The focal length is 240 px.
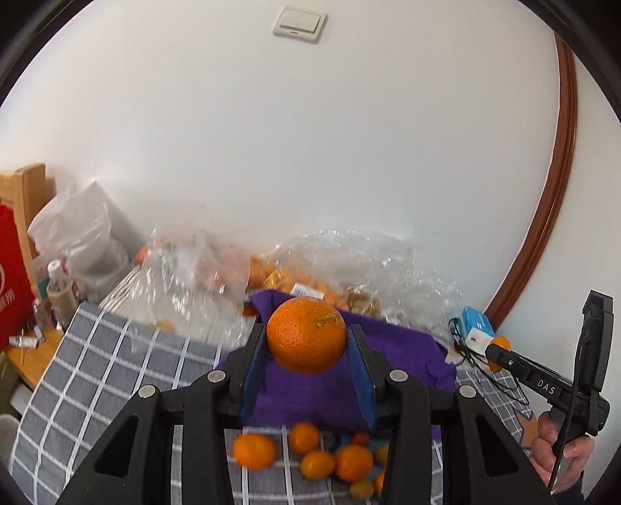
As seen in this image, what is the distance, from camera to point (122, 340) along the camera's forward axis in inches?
8.54

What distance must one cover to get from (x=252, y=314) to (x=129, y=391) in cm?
22.3

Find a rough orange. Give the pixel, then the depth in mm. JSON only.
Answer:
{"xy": [306, 334], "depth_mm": 102}

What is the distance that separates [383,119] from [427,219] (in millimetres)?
240

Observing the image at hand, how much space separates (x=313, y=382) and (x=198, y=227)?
375 millimetres

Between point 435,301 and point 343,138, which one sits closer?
point 343,138

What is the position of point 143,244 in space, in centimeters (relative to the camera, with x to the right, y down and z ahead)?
(-38.9, -5.9, 46.5)

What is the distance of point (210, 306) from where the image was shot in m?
0.311

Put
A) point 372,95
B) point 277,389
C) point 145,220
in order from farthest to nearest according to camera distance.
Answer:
point 145,220 > point 372,95 > point 277,389

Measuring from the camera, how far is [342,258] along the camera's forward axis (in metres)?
0.474

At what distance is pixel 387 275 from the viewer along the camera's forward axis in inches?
19.29

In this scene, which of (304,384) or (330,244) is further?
(330,244)

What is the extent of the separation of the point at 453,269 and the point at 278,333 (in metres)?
0.594

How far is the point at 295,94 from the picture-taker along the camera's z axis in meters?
0.353

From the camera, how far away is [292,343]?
0.101 m

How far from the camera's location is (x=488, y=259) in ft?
1.771

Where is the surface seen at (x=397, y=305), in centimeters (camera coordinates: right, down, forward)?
(18.1, 7.4, 45.6)

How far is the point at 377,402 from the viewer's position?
0.069 m
